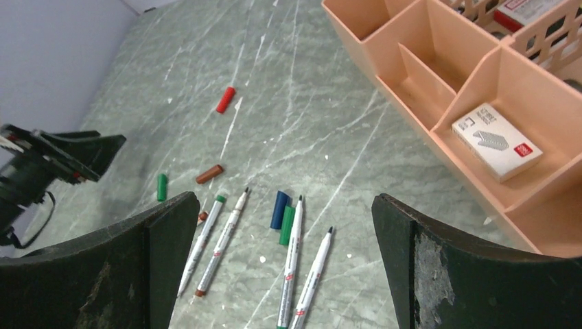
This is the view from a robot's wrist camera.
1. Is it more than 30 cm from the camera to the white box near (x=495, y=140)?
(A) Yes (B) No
B
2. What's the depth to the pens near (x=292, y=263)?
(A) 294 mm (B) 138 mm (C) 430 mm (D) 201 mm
A
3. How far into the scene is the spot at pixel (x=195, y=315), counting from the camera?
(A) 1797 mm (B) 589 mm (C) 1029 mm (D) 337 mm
D
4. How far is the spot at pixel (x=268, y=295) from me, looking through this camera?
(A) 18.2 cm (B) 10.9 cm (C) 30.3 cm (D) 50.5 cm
C
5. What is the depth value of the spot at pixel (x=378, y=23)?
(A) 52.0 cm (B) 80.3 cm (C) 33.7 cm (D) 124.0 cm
C
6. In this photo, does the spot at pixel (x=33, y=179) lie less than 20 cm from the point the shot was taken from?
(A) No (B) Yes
A
